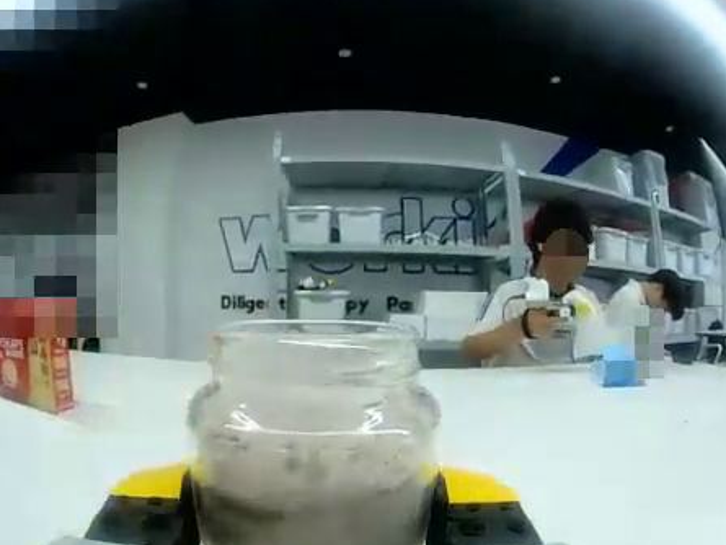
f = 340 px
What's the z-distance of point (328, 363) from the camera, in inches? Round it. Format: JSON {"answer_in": 3}
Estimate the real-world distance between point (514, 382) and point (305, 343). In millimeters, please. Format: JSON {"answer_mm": 790}
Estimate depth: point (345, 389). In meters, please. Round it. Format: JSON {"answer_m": 0.08}
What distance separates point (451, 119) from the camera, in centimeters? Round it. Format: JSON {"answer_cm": 279}
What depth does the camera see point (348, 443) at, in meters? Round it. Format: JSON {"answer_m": 0.07}
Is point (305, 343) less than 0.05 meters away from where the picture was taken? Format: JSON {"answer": false}
